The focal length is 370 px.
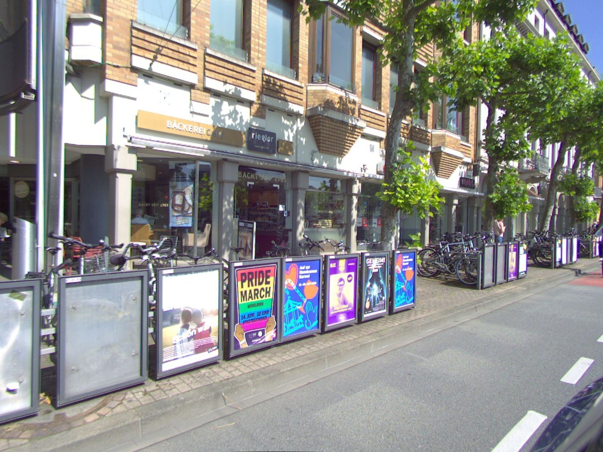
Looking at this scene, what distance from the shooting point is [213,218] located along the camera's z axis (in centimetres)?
923

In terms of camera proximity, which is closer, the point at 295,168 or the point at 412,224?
the point at 295,168

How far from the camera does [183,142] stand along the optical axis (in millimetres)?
8168

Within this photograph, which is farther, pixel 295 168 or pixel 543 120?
pixel 543 120

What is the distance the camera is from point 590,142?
1848 cm

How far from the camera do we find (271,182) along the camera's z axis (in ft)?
41.0

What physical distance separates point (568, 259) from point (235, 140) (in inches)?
477

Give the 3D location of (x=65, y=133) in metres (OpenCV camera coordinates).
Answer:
(-4.67, -1.77, 7.06)

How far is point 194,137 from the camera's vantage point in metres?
8.36

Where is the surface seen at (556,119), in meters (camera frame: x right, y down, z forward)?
(9.73, -3.93, 15.00)

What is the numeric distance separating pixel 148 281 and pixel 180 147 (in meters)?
2.77

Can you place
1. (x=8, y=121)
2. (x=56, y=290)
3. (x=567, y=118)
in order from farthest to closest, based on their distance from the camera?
(x=567, y=118)
(x=8, y=121)
(x=56, y=290)

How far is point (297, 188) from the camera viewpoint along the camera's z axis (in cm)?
1068

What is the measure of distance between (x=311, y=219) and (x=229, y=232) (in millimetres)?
3834

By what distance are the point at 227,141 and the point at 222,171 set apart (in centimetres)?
72

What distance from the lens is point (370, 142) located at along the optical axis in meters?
13.1

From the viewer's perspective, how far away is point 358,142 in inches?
493

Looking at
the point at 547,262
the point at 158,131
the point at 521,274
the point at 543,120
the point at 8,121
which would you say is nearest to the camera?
the point at 158,131

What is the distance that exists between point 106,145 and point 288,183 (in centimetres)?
504

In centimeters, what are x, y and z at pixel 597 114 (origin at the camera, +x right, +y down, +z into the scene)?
(1063, -389, 1424)

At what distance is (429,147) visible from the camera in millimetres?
15675

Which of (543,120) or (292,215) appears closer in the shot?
(292,215)

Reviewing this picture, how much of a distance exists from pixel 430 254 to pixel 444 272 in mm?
768
